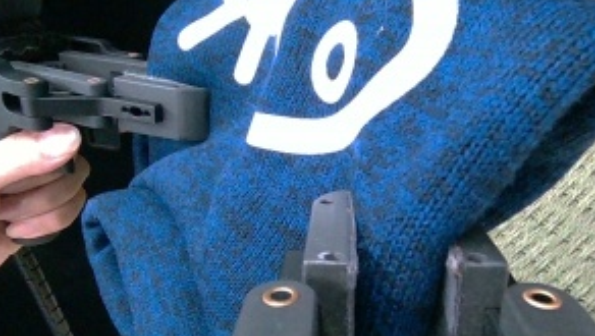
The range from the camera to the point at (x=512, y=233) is 29 cm.
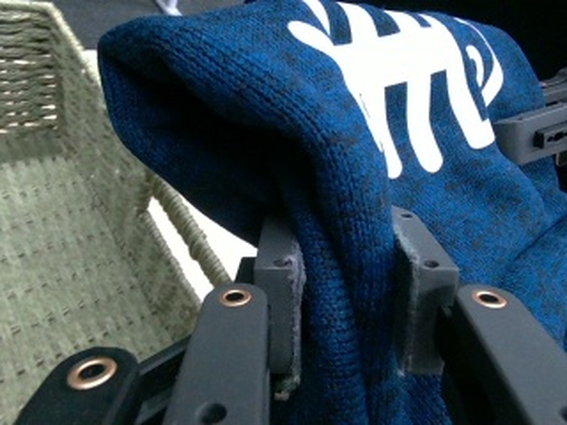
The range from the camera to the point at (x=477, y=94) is 16 cm.
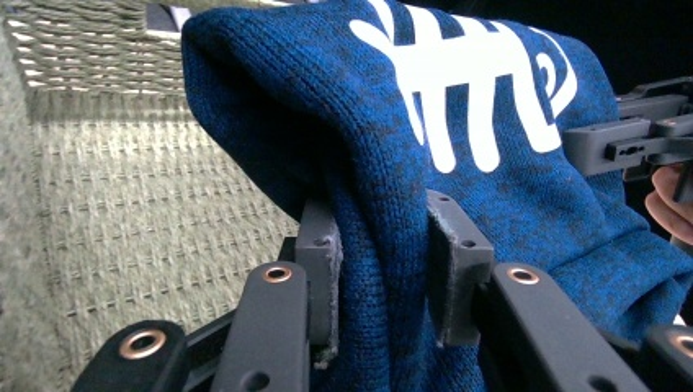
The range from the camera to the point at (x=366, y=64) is 8 cm.
